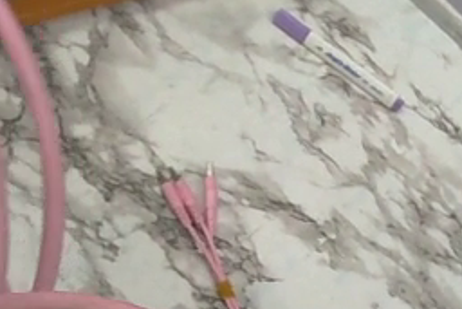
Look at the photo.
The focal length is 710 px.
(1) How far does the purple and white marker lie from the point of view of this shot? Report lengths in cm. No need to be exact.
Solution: 56 centimetres
